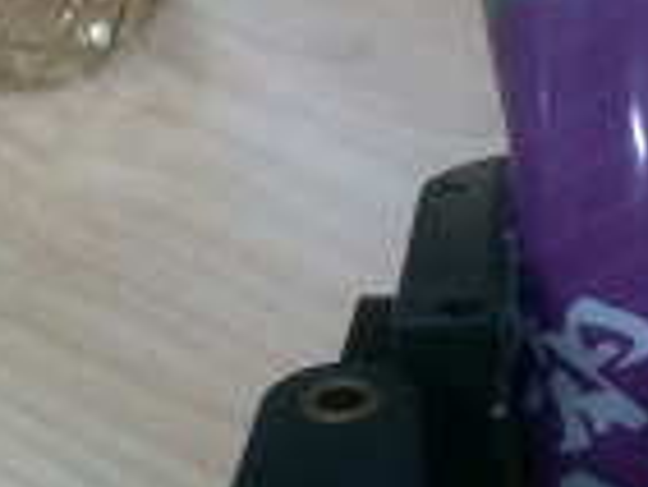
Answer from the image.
The 3D distance between pixel (117, 135) and the purple-and-white toothpaste tube @ (636, 43) comes to 8 in.
Of the purple-and-white toothpaste tube @ (636, 43) and pixel (199, 34), nearest the camera position is the purple-and-white toothpaste tube @ (636, 43).
In the real scene, pixel (553, 264) and pixel (199, 34) are separated by 8 in, point to point.
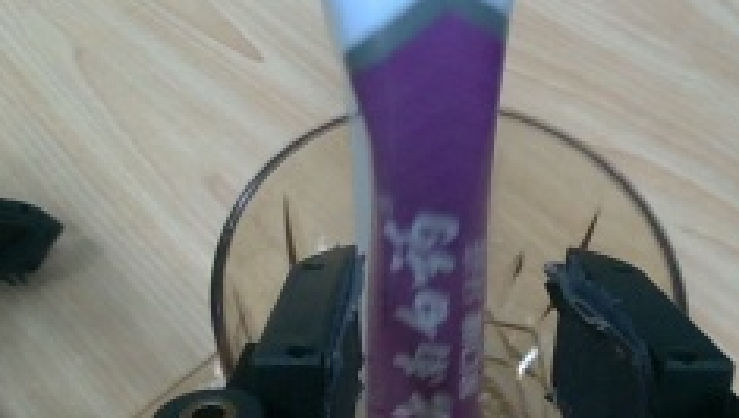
The 3D distance between pixel (309, 388) and pixel (705, 152) comes to 9 in.
Of pixel (316, 337) and pixel (705, 152), nearest the camera position is pixel (316, 337).
In the real scene, pixel (558, 102) and pixel (55, 322) are separated by 8 in, point to point.
